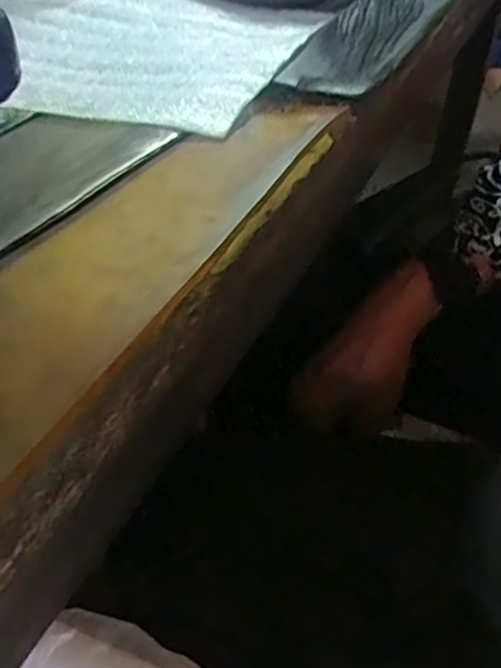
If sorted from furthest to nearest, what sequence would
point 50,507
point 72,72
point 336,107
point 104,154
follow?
point 72,72, point 336,107, point 104,154, point 50,507

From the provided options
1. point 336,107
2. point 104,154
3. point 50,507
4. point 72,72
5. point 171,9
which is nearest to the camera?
point 50,507

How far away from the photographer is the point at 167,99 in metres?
0.28

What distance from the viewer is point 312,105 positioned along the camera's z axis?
283 millimetres

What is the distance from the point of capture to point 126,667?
0.713ft

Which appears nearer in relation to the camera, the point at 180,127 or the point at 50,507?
the point at 50,507

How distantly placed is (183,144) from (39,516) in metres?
0.16

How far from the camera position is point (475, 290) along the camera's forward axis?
1.415 feet

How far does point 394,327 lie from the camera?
1.382 feet

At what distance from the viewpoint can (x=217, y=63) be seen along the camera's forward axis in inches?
12.35

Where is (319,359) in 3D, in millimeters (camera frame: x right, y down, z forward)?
(42, 16, 414)

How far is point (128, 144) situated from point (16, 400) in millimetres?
137

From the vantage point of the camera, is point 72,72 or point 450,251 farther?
point 450,251

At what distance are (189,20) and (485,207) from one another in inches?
8.31

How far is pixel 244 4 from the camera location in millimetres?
403

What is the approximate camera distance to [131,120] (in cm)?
26.2

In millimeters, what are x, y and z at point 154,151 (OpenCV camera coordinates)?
(-35, -67, 245)

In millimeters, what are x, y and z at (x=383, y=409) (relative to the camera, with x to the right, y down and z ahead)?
(83, 48, 423)

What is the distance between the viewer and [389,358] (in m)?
0.42

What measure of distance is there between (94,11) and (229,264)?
28.1 centimetres

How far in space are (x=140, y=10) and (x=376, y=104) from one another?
18.2 centimetres

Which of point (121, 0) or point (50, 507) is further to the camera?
point (121, 0)

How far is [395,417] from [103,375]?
0.30 metres
